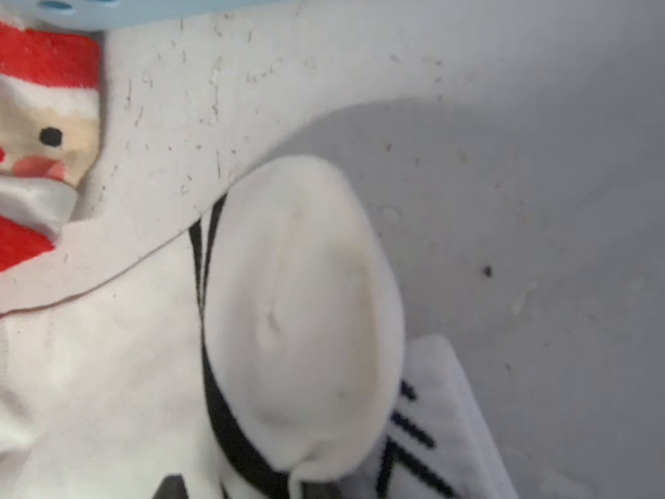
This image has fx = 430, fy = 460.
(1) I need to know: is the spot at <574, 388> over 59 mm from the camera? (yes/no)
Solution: yes
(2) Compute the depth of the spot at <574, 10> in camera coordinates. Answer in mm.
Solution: 102 mm
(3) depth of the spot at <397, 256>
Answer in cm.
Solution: 11.2 cm
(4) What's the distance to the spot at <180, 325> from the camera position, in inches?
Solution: 4.6 in
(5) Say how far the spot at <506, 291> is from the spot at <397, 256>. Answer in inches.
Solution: 1.0 in
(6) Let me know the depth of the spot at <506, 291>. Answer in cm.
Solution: 10.8 cm
